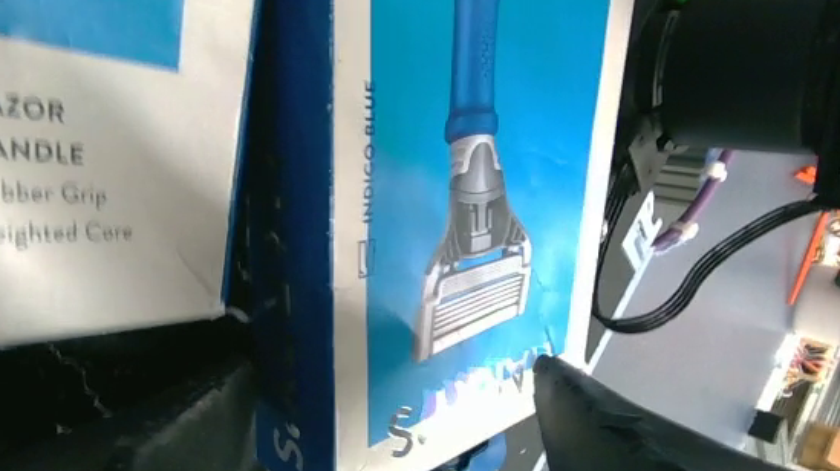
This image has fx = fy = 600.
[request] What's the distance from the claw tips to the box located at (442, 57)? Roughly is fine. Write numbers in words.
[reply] Seven centimetres
